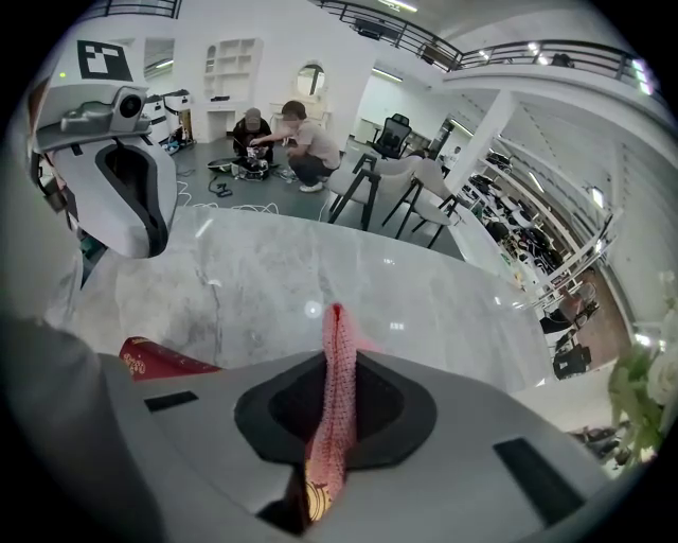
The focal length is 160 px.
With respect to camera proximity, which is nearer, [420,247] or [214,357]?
[214,357]

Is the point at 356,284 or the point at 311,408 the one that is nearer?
the point at 311,408

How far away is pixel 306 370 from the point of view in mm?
70

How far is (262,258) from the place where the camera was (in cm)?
18.9

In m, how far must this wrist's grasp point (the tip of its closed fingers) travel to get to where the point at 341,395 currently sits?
0.035

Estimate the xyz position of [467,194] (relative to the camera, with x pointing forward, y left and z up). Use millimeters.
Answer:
(2517, -2499, 1494)

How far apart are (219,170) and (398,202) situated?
6.995ft

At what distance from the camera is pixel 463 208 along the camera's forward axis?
2.430 m

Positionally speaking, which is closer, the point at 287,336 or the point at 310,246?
the point at 287,336

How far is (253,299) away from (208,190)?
1.893 metres

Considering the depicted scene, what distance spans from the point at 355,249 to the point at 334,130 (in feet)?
10.764

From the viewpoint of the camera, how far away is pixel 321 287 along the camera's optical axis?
19.0 centimetres

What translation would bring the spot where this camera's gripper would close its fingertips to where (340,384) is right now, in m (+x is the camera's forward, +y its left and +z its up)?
(-0.027, -0.006, -0.012)

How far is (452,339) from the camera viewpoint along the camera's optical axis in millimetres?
200

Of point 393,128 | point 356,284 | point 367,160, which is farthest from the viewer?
point 393,128

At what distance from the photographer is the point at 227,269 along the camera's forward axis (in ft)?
0.543

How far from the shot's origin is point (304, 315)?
165 mm

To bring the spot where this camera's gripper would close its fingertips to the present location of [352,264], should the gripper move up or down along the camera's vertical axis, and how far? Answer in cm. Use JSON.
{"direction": "up", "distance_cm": 6.0}

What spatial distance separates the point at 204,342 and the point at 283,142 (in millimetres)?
3456

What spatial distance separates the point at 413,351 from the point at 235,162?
7.469 ft

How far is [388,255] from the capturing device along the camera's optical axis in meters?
0.262

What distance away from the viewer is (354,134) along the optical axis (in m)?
3.514

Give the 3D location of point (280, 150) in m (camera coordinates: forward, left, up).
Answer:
(2.256, 1.058, 2.048)

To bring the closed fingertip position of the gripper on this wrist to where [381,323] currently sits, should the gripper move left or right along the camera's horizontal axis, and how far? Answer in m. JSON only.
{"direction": "right", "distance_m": 0.055}

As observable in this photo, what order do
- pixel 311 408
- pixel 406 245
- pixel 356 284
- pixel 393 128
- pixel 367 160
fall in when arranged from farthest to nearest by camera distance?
pixel 393 128, pixel 367 160, pixel 406 245, pixel 356 284, pixel 311 408

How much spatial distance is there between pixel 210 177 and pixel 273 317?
2210 mm

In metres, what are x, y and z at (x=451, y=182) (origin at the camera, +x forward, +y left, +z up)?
(2.138, -1.812, 1.433)
